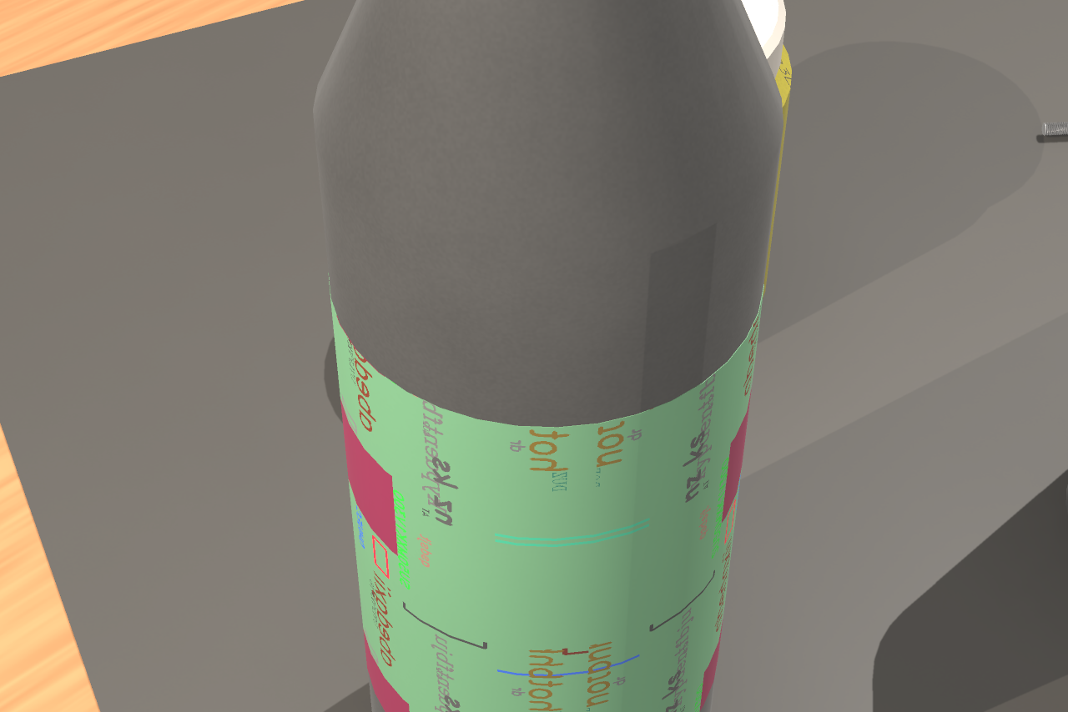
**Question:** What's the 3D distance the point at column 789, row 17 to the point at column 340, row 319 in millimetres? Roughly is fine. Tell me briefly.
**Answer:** Straight line: 351mm.

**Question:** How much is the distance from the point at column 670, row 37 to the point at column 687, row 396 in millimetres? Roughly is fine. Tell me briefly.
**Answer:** The distance is about 66mm.

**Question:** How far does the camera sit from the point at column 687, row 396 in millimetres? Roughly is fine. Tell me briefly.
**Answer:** 321mm, roughly.

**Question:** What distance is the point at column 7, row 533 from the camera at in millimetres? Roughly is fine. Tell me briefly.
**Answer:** Its depth is about 491mm.

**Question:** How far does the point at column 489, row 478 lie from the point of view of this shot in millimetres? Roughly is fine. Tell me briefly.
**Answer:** Depth: 326mm.

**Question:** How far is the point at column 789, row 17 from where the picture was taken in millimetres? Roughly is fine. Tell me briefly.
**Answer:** I'd say 643mm.

